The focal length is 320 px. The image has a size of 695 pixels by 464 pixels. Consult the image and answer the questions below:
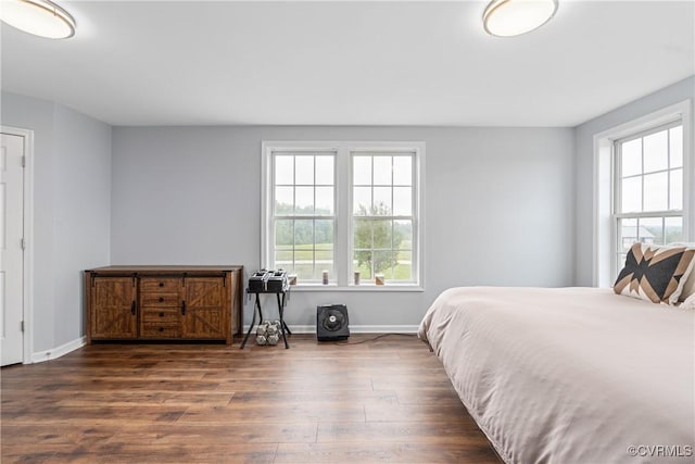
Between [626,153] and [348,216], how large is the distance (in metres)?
3.02

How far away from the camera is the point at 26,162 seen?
9.77ft

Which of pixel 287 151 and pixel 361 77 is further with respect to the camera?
pixel 287 151

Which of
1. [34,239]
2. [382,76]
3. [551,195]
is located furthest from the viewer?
[551,195]

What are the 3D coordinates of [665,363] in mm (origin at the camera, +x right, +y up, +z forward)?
(987, -408, 1002)

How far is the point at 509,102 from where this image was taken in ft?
10.2

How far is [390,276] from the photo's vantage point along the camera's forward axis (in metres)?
3.98

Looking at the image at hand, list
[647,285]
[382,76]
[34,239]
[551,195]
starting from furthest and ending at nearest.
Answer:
[551,195], [34,239], [382,76], [647,285]

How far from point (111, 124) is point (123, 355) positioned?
2.61 m

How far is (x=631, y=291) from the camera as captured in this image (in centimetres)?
211

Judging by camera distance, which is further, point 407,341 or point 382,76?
point 407,341

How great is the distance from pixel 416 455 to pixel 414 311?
2.16m

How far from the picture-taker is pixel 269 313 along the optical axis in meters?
3.80

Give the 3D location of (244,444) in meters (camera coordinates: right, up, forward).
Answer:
(-0.58, -1.20, 1.81)

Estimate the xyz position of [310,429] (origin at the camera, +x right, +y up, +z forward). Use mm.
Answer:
(-226, -1193, 1945)

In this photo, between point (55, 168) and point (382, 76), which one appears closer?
point (382, 76)

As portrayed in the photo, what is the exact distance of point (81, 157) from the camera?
3.43m

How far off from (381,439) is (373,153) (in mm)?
3023

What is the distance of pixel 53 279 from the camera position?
3.12m

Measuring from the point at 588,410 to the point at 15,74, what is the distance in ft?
13.5

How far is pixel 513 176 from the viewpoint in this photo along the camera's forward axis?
3836mm

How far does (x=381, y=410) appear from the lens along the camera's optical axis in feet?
7.05

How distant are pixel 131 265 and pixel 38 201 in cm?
108
